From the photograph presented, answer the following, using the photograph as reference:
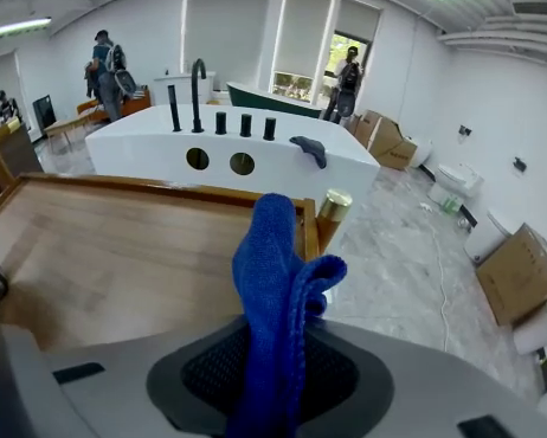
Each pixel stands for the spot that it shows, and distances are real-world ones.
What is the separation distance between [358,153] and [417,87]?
144.65 inches

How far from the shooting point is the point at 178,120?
2.189 feet

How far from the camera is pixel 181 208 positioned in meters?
0.189

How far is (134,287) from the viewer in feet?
0.401

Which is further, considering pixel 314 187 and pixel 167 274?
pixel 314 187

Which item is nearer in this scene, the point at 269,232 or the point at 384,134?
the point at 269,232

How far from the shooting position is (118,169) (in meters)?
0.779

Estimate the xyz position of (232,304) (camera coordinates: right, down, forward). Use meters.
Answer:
(-0.031, 0.065, 0.125)

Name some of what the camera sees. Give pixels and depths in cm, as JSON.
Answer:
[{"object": "cloth", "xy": [278, 295], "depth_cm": 9.1}]

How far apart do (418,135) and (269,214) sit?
4.493 meters

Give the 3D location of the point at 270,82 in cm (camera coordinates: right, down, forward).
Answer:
(-5.4, -261.9, 300.5)

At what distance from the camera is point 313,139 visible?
31.92 inches

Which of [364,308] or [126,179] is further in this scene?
[364,308]

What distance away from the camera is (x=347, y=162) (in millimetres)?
716

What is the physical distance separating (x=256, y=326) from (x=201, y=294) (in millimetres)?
64

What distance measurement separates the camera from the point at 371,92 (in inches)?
110.15

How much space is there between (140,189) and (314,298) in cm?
23.3

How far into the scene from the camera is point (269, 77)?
2.945 m
